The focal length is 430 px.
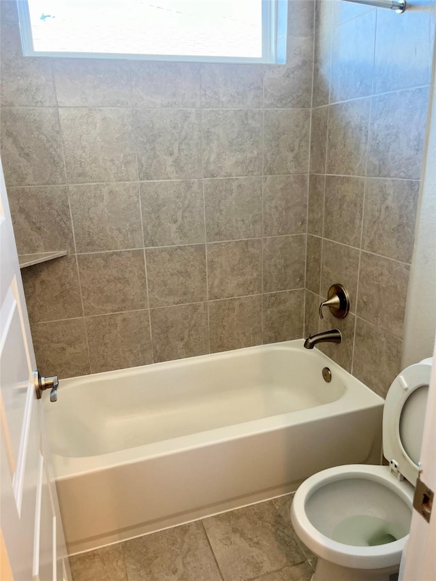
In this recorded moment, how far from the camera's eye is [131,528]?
5.81 feet

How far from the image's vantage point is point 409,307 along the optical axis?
5.45 ft

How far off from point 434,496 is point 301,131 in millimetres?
1991

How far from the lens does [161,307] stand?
2275 millimetres

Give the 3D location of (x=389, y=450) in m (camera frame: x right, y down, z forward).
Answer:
(0.62, 0.58, 1.57)

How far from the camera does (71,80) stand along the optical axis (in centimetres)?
187

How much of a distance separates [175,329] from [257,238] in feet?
2.16

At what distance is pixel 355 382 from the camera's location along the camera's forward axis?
206 centimetres

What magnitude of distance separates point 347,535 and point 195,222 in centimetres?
149

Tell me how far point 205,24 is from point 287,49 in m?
0.41

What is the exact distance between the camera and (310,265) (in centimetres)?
241

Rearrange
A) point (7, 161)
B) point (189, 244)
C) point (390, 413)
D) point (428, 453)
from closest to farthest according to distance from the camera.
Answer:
point (428, 453), point (390, 413), point (7, 161), point (189, 244)

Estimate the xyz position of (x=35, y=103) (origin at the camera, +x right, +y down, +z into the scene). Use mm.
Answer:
(-777, -796, 1852)

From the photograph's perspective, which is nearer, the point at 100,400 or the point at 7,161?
the point at 7,161

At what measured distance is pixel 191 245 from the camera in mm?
2229

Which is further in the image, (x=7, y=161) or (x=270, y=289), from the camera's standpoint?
(x=270, y=289)

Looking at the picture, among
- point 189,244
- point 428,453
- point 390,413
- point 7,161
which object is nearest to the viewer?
point 428,453

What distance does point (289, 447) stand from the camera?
73.2 inches

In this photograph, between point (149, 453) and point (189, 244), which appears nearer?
point (149, 453)

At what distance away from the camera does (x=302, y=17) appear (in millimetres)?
2096

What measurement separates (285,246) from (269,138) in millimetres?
570

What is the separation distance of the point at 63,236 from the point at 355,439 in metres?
1.63

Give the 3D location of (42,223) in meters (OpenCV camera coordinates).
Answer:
(-0.80, -0.31, 1.99)
